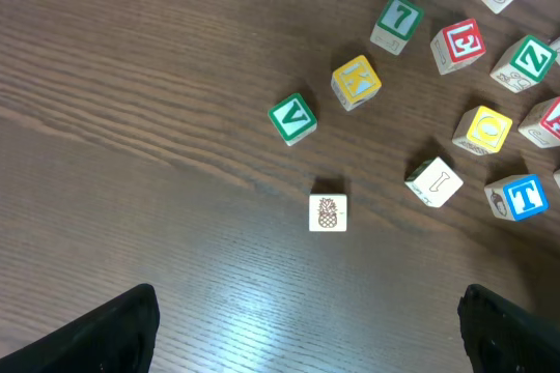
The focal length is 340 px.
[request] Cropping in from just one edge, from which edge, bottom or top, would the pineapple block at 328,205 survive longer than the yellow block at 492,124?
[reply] top
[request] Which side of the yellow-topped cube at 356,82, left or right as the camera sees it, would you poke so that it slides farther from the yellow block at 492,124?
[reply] right
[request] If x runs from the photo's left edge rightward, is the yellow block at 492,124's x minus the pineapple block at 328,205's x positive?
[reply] yes
